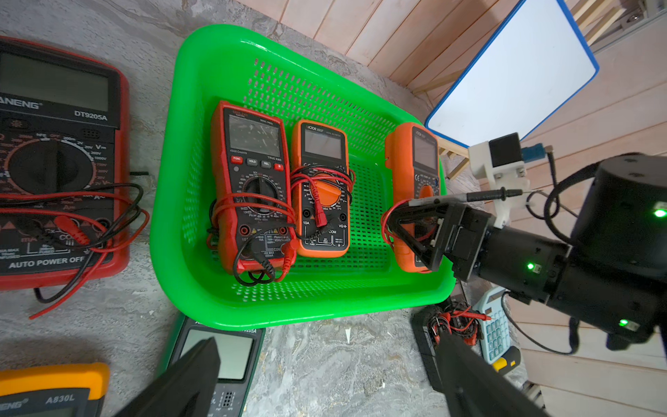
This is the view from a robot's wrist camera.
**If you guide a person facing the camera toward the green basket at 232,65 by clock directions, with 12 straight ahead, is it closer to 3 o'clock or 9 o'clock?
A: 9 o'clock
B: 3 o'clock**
B

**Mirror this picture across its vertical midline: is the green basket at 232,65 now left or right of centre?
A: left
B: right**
B

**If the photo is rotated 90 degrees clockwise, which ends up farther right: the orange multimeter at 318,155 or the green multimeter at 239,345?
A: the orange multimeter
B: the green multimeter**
A

